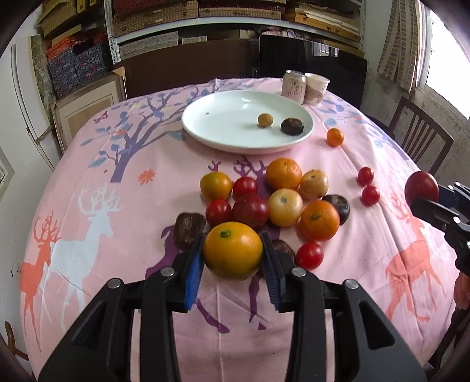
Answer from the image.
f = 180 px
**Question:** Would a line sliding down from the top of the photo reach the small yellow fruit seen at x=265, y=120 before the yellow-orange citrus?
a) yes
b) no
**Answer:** a)

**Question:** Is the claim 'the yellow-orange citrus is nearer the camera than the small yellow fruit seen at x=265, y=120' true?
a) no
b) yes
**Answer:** b)

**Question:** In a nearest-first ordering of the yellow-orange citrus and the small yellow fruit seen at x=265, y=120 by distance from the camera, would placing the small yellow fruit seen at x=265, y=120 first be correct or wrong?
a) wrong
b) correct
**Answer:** a)

